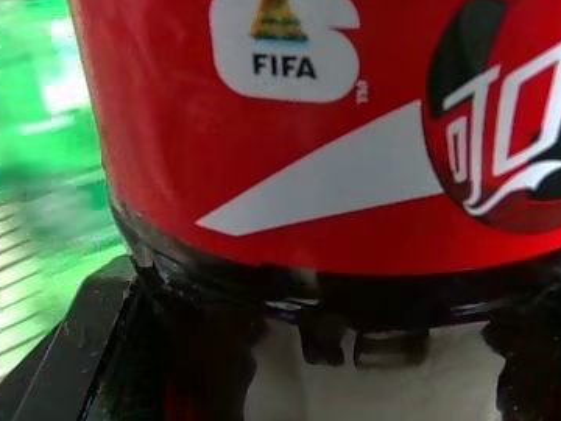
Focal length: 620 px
Prompt: What's the distance to the point at (208, 183) from the camera position? Roughly is fine.
Response: Roughly 2 inches.

Prompt: is the point at (426, 130) further away than 3.4 inches from cam
Response: Nope

Prompt: Guess how far the point at (164, 323) is from the lens. Roughly is fine.
Response: Roughly 3 inches.

Prompt: Distance of the point at (232, 91) from the lens? Roughly is fine.
Response: It's about 2 inches away.

